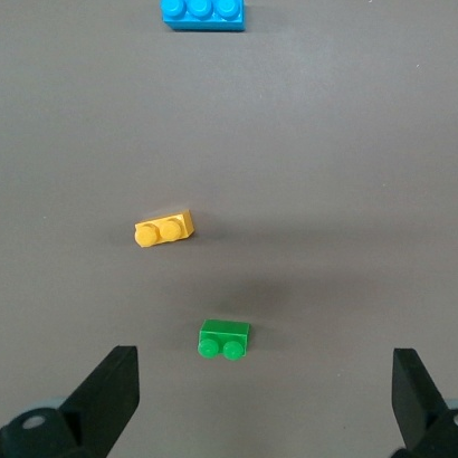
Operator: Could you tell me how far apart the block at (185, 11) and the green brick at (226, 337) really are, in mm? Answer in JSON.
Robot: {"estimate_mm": 409}
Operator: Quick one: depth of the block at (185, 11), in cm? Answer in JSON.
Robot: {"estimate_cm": 51}
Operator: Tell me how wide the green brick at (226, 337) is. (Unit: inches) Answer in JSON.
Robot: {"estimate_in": 2}
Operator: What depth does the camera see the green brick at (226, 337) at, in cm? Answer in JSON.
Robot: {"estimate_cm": 56}
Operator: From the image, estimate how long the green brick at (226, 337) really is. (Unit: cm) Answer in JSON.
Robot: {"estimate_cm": 6}
